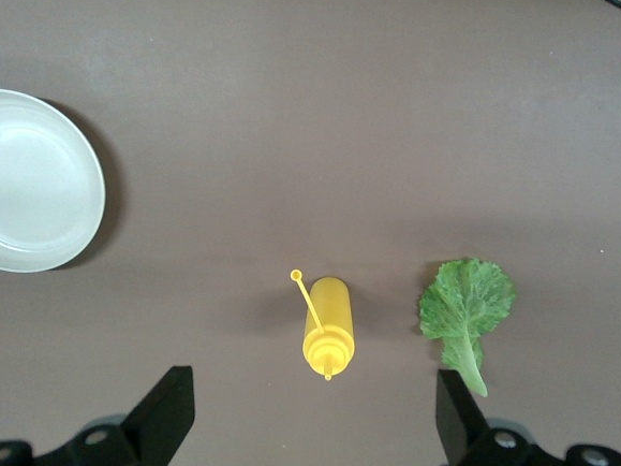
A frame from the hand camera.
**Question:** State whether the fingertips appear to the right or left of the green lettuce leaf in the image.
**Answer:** left

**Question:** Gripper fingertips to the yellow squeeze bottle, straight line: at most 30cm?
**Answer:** Yes

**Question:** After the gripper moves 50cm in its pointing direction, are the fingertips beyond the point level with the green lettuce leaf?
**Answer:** Yes

